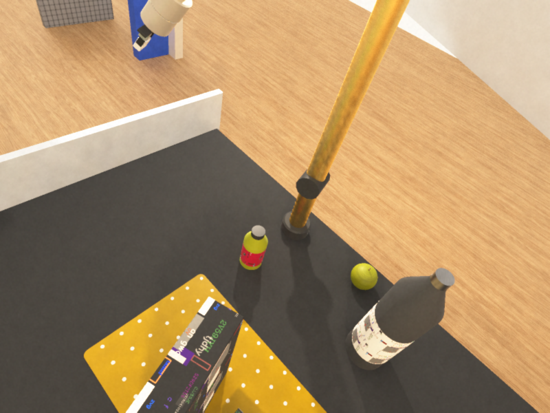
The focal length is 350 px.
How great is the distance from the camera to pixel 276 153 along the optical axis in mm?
2426

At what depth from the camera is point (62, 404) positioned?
1.903 ft

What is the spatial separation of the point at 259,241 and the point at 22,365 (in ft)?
1.57

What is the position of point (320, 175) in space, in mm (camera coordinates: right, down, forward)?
(97, -67, 743)

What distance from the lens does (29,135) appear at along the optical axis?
2.08m

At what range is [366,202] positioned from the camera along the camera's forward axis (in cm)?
228.2

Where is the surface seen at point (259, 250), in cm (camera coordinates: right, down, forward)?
(-3.4, 9.6, 75.8)

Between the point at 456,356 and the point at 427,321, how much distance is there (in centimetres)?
32.8

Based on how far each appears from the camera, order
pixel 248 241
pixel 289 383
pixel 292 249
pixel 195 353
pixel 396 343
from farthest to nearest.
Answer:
pixel 292 249 > pixel 248 241 > pixel 289 383 > pixel 396 343 > pixel 195 353

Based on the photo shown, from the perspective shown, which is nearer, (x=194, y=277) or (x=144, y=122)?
(x=194, y=277)

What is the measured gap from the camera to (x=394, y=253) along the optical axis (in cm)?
204.0

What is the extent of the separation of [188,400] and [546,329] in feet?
7.33

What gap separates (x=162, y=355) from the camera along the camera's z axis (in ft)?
2.16

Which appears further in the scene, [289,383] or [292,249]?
[292,249]

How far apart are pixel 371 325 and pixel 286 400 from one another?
213 mm

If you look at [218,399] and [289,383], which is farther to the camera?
[289,383]

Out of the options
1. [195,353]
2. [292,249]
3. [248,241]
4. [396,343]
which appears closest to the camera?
[195,353]

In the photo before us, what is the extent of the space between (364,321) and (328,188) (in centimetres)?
166.7

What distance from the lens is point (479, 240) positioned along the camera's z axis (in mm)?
2254

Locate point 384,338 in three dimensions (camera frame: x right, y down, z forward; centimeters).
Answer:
(19.4, 23.3, 61.3)

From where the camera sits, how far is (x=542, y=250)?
7.587 feet

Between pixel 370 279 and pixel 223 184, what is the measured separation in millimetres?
467

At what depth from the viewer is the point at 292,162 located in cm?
239.8
